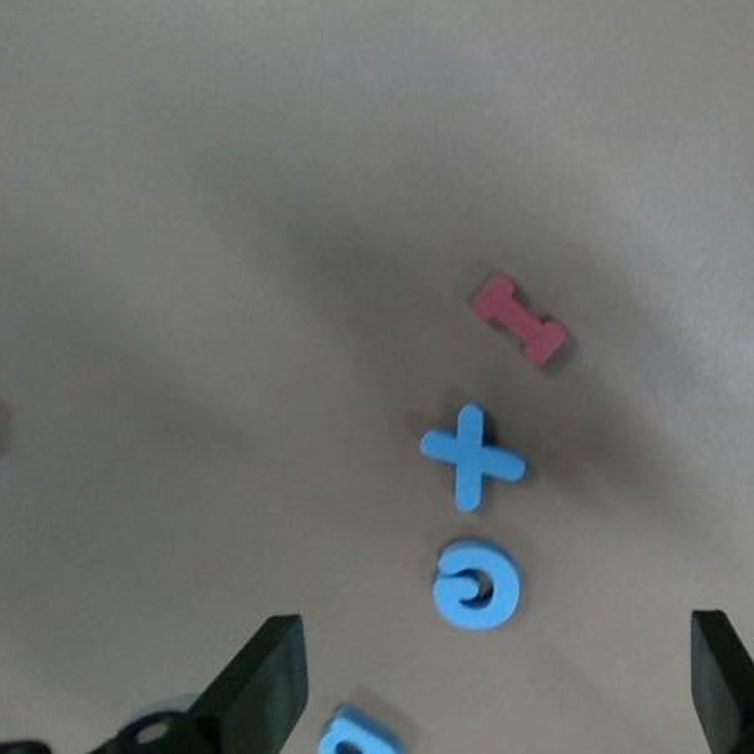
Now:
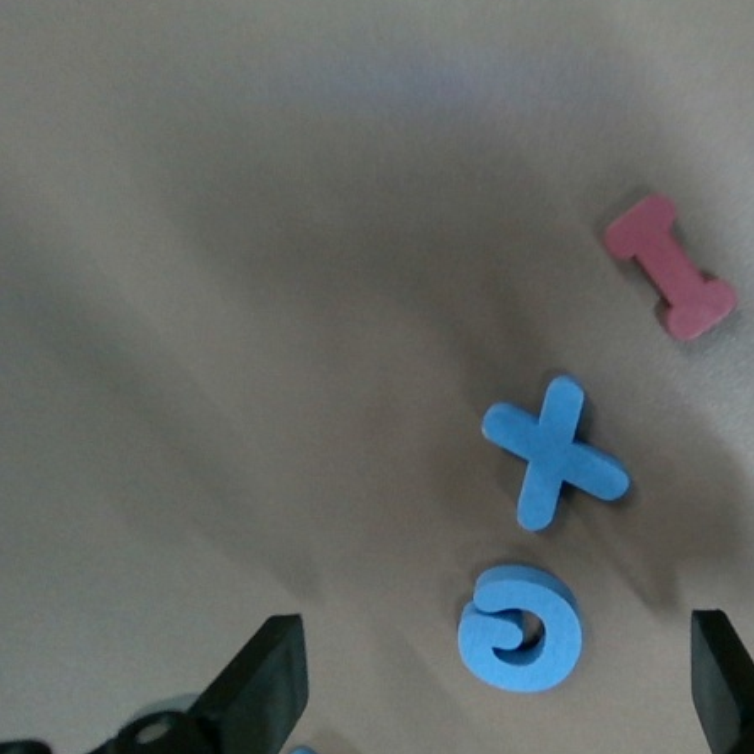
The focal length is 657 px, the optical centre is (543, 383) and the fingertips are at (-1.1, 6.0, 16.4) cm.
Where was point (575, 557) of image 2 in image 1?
[502, 523]
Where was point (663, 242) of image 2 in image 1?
[512, 304]
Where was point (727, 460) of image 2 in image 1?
[592, 437]
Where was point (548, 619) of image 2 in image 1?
[492, 572]
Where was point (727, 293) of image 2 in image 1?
[560, 329]
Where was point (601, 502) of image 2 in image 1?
[510, 483]
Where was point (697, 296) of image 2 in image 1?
[540, 334]
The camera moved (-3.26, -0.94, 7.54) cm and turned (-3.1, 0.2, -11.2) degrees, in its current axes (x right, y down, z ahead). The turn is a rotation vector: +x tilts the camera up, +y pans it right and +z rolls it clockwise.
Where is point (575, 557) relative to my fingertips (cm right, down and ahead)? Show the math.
In image 1: (502, 523)
Lens distortion: small
With the camera's turn undone = (502, 523) rotated by (3.1, -0.2, 11.2) degrees = (477, 476)
Disparity in x = 477 − 575 = -98 px
Pixels from centre = 477 − 543 = -66 px
Depth = (focal length × move right − pixels from centre × move ahead) ÷ disparity = (657 × (-3.26) − (-66) × 7.54) ÷ (-98) = (-2141.82 − (-497.64)) ÷ (-98) = -1644.18 ÷ (-98) = 16.8 cm
Right of the camera = (x − centre x) × depth ÷ focal length = (575 − 543) × 16.8 ÷ 657 = 0.8 cm
Down from the camera = (y − centre y) × depth ÷ focal length = (557 − 383) × 16.8 ÷ 657 = 4.4 cm
Offset = (right, down, depth) − fingertips = (0.8, 4.4, 16.8) − (-1.1, 6.0, 16.4) = (1.9, -1.6, 0.4) cm
Would the fingertips close on that exact spot? maybe
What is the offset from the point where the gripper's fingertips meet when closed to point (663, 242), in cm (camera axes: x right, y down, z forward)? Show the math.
In image 1: (512, 304)
Lens distortion: small
With the camera's turn undone = (512, 304) rotated by (3.1, -0.2, 11.2) degrees = (529, 263)
Disparity in x = 529 − 663 = -134 px
Pixels from centre = 529 − 543 = -14 px
Depth = (focal length × move right − pixels from centre × move ahead) ÷ disparity = (657 × (-3.26) − (-14) × 7.54) ÷ (-134) = (-2141.82 − (-105.56)) ÷ (-134) = -2036.26 ÷ (-134) = 15.2 cm
Right of the camera = (x − centre x) × depth ÷ focal length = (663 − 543) × 15.2 ÷ 657 = 2.8 cm
Down from the camera = (y − centre y) × depth ÷ focal length = (242 − 383) × 15.2 ÷ 657 = -3.3 cm
Offset = (right, down, depth) − fingertips = (2.8, -3.3, 15.2) − (-1.1, 6.0, 16.4) = (3.9, -9.3, -1.2) cm
Would the fingertips close on that exact spot? no
